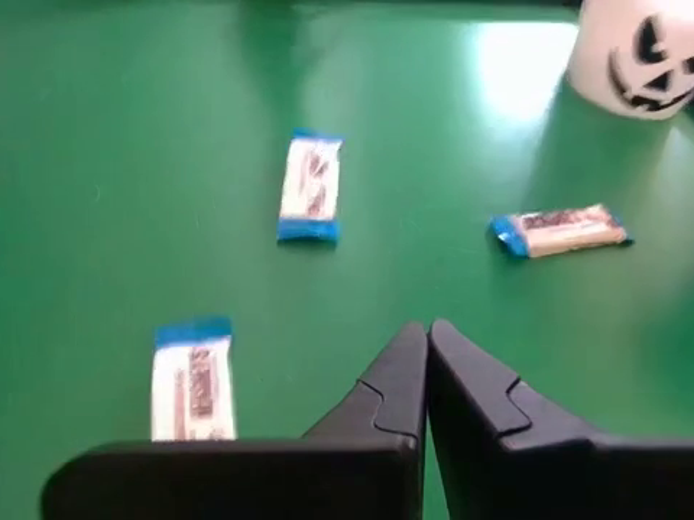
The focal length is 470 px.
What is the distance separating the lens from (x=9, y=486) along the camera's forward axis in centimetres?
17.6

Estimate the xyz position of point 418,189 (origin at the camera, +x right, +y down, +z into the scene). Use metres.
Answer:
(0.047, -0.045, 0.301)

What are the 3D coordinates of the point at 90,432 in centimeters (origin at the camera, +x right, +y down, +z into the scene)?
(-10.0, 6.7, 19.0)

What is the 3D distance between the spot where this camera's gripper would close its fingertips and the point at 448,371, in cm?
2.9

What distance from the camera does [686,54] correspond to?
1.098ft

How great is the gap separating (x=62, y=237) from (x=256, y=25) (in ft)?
0.902

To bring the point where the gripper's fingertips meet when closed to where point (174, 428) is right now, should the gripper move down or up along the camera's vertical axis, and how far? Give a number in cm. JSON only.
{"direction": "down", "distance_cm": 4.6}

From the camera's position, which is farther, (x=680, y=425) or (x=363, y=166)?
(x=363, y=166)

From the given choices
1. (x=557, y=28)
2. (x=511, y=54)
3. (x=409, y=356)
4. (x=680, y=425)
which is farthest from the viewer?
(x=557, y=28)

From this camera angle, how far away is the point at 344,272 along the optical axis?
0.826 ft

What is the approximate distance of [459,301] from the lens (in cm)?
24.6

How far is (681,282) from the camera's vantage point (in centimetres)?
26.9

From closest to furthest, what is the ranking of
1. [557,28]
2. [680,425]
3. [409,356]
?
[409,356] → [680,425] → [557,28]

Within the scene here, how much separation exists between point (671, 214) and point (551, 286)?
132 mm

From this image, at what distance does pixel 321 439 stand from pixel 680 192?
387 mm

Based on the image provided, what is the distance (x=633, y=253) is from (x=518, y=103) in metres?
0.169

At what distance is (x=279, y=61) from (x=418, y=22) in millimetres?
170

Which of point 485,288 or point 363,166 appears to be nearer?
point 485,288

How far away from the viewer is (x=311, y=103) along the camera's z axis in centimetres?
35.4

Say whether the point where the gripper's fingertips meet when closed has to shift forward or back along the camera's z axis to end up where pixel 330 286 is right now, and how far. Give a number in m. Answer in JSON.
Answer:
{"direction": "forward", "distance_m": 0.138}

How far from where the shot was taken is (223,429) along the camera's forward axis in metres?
0.187

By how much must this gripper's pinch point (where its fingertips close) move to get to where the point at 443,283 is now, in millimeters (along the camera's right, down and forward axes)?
(33, -6, 144)

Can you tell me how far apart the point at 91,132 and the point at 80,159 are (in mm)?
27

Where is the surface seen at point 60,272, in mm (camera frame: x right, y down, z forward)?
(-138, 6, 237)

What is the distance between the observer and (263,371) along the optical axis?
8.33 inches

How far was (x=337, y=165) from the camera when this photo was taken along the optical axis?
295 mm

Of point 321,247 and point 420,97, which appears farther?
point 420,97
